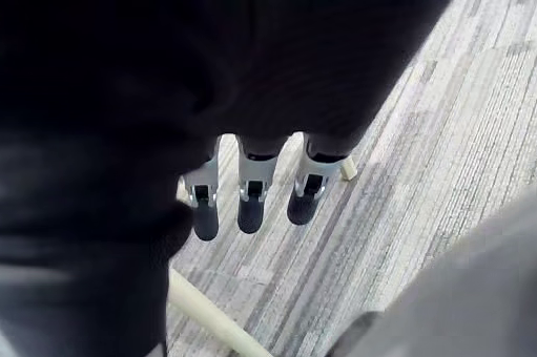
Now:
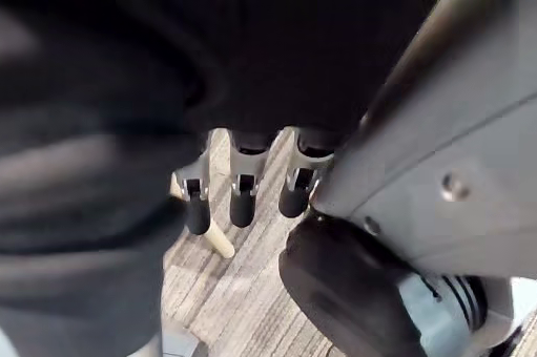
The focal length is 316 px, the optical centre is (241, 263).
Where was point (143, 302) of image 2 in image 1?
on the gripper
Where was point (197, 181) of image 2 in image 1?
on the gripper
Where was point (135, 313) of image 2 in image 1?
on the gripper
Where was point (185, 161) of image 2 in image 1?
on the gripper
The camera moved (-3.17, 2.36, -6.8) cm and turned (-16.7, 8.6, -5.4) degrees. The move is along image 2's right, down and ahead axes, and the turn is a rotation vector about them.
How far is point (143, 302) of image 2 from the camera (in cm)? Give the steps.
In image 1: it moves with the camera, so can't triangulate
Depth ≈ 6.5 cm
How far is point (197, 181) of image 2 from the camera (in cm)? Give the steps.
In image 1: it moves with the camera, so can't triangulate
Depth ≈ 14.8 cm
